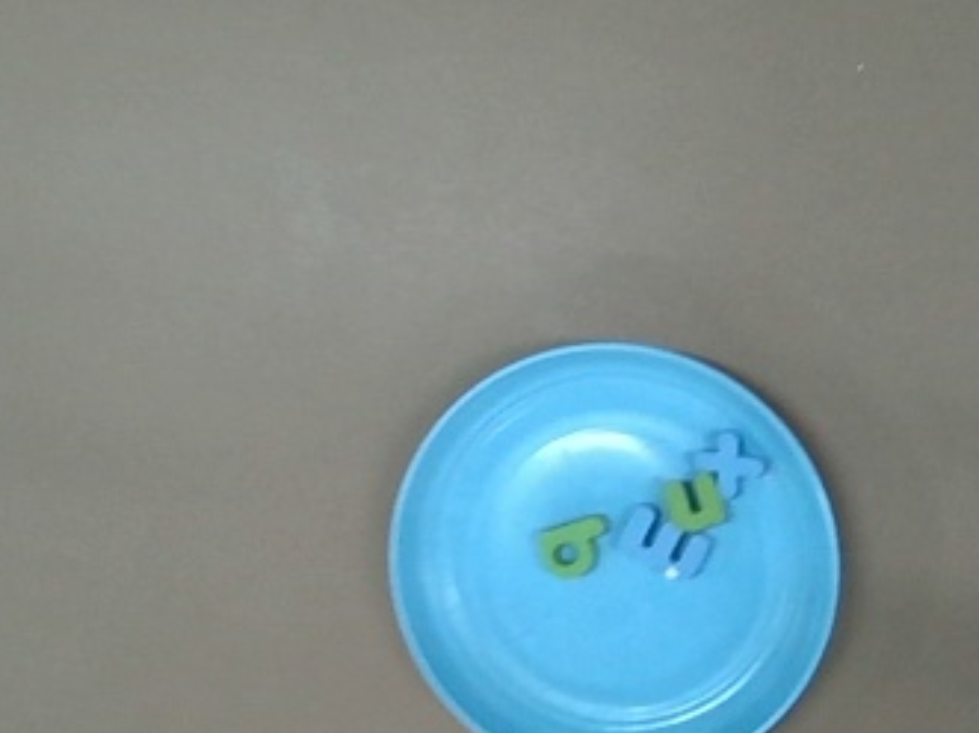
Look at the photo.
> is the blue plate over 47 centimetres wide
nope
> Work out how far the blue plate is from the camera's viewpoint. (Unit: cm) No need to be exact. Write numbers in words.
fifty-three centimetres
